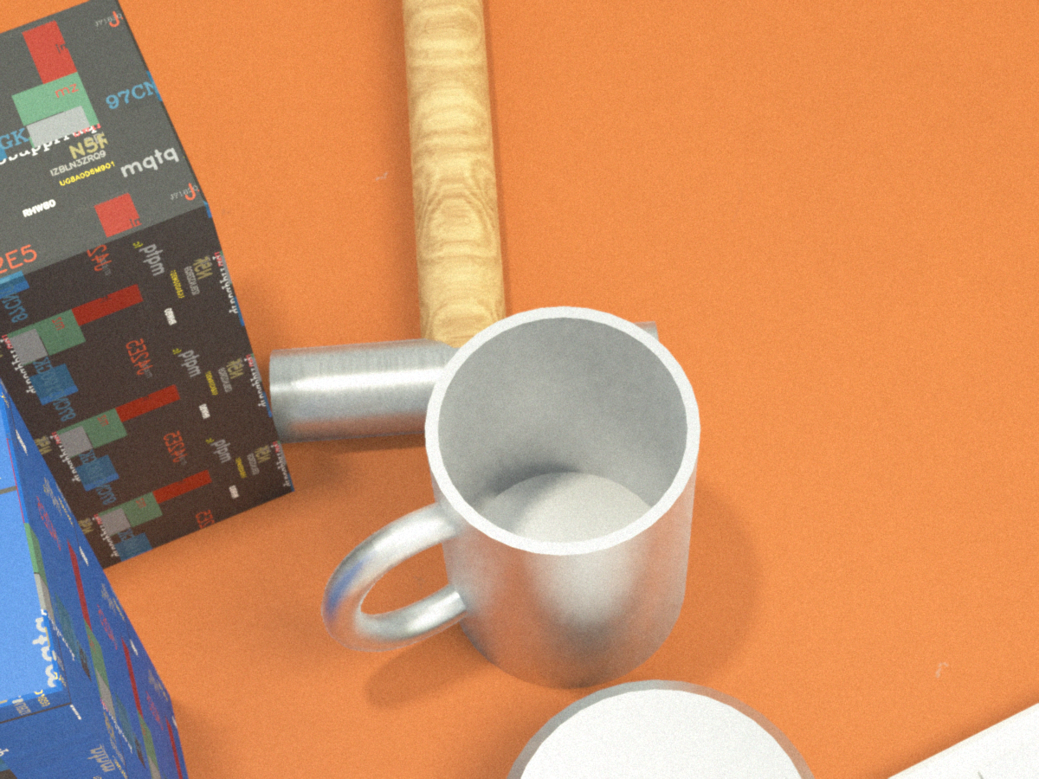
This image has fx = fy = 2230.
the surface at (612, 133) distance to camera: 69.2 centimeters
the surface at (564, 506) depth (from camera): 63.3 centimeters
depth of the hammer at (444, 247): 64.7 centimeters
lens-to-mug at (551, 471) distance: 63.6 centimeters
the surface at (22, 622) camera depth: 41.5 centimeters
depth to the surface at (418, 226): 65.8 centimeters
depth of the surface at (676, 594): 59.8 centimeters
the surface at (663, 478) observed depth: 60.3 centimeters
